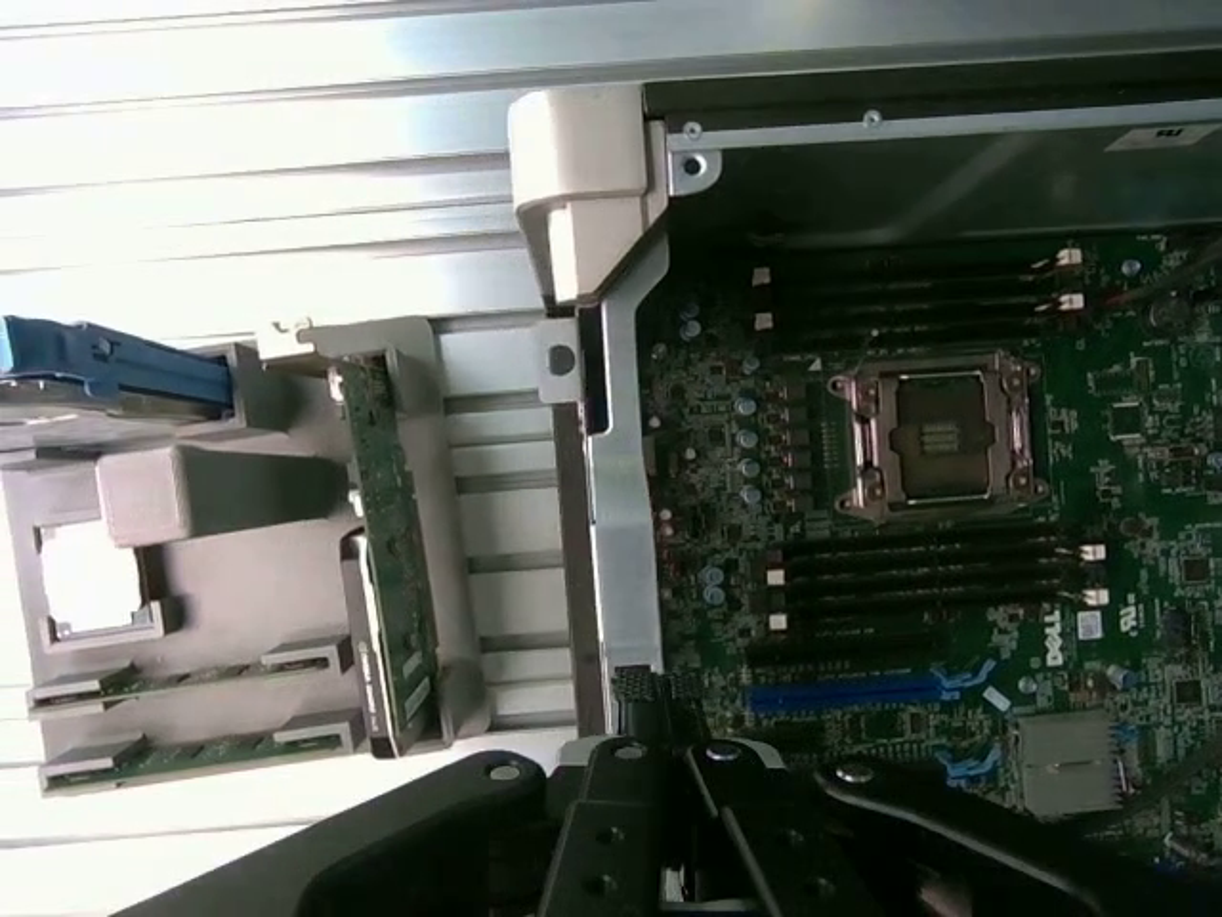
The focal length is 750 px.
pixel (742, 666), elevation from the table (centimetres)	1.5
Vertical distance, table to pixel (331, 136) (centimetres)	0.0
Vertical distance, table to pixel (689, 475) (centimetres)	1.6
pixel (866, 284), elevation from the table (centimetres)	1.6
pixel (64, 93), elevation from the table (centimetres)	0.0
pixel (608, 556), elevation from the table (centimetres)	16.6
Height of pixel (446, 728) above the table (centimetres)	4.0
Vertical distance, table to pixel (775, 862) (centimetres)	29.1
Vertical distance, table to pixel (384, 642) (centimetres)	8.0
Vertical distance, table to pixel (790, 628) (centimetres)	1.9
